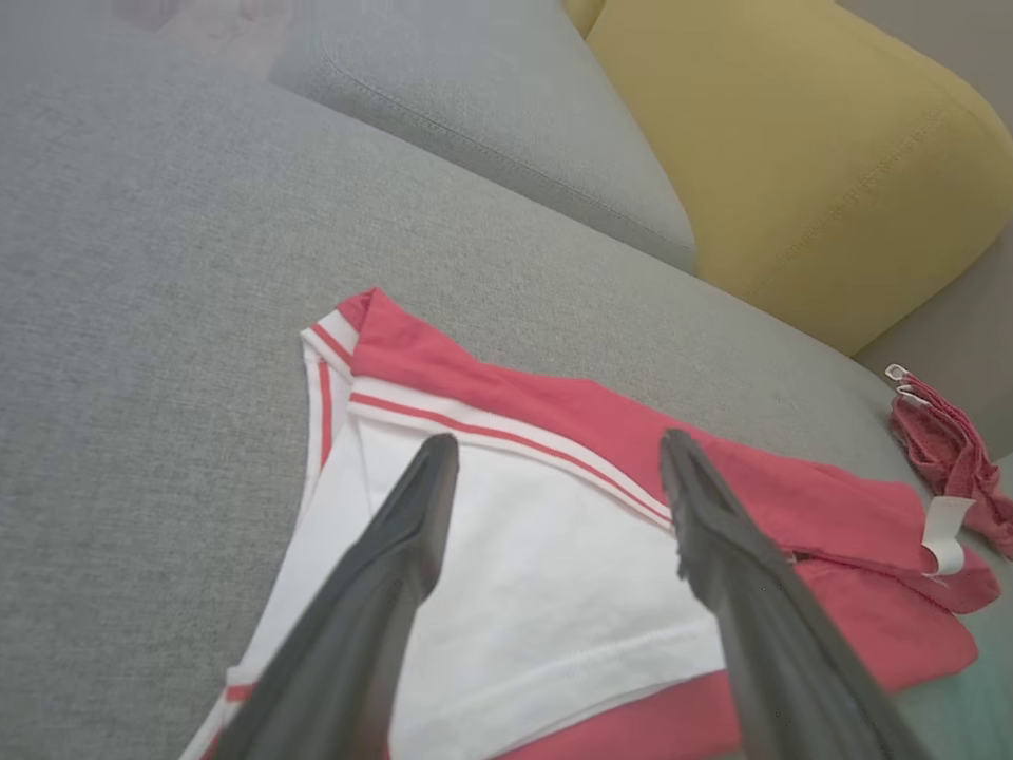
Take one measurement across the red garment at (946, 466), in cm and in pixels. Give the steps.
True span ≈ 6.0 cm
Endpoints: (926, 482), (982, 440)
Span in the image = √((982 − 926)² + (482 − 440)²) = 70 px
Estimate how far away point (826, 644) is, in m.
0.06
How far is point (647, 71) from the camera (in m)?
1.09
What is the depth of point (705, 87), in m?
0.90
